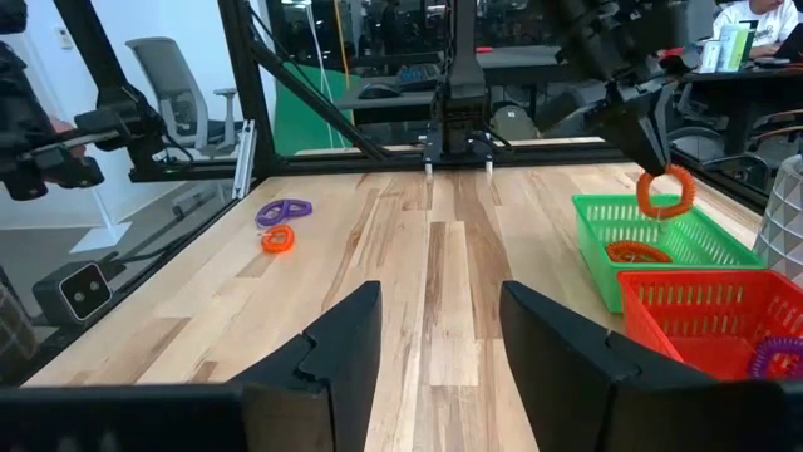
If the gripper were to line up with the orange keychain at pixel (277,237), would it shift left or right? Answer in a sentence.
Compared with the jaws, the orange keychain at pixel (277,237) is off to the left.
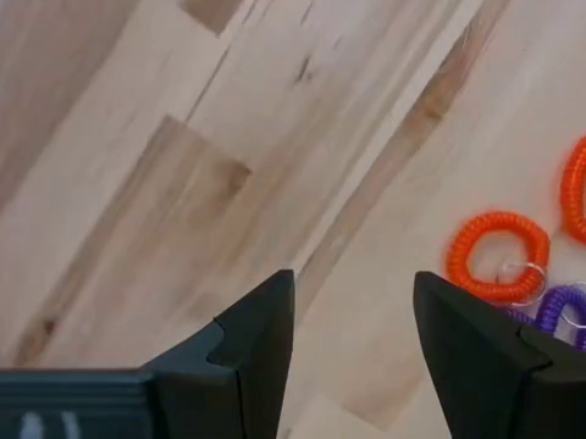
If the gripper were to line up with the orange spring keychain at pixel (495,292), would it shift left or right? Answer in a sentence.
Compared with the jaws, the orange spring keychain at pixel (495,292) is off to the right.
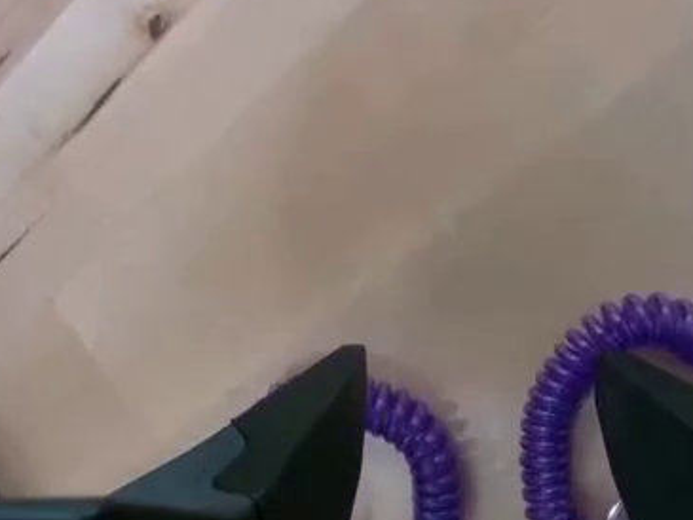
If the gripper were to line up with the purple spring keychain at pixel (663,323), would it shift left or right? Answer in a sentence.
Compared with the jaws, the purple spring keychain at pixel (663,323) is off to the right.
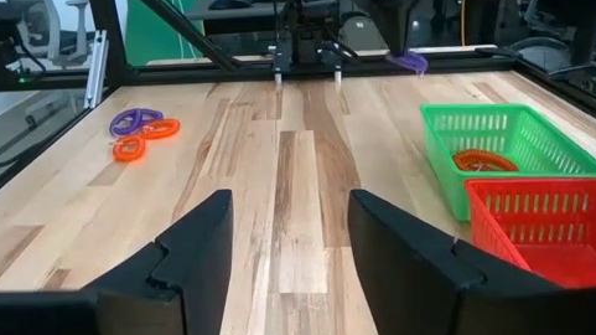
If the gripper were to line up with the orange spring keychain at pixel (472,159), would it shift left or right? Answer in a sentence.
Compared with the jaws, the orange spring keychain at pixel (472,159) is off to the right.
